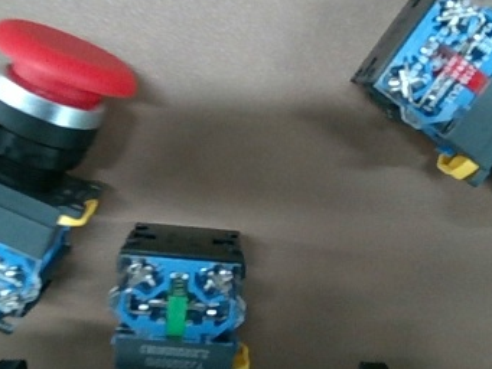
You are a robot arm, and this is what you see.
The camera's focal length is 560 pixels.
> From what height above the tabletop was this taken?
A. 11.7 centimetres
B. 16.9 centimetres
B
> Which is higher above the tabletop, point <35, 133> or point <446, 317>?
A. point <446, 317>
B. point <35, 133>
B
